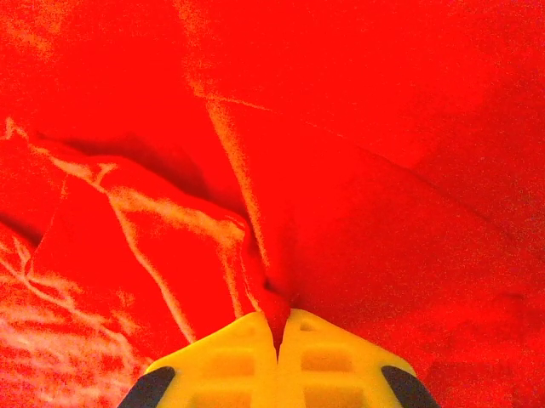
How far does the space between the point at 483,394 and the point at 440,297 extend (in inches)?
1.57

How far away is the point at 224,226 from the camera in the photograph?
12.1 centimetres

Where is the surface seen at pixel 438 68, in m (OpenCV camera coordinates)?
(0.048, -0.040, 0.096)

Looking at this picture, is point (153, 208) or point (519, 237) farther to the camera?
point (153, 208)

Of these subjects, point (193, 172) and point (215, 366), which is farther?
point (193, 172)

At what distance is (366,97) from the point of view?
10.1 cm

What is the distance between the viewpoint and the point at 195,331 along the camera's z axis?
0.133 metres

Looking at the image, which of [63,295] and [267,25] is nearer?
[267,25]

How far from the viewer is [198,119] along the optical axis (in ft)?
0.386

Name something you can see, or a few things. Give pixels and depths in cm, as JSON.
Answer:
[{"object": "red cloth", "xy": [383, 170], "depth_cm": 10.6}]

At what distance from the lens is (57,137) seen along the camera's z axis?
0.436ft

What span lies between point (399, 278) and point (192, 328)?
82 mm

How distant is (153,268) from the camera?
13.2cm

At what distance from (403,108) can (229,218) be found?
0.068 m

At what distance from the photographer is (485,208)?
0.103 meters

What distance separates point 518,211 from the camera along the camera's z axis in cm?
10.0

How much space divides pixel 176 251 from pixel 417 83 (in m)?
0.102

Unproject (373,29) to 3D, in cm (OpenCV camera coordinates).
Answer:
(2.9, -5.2, 9.7)
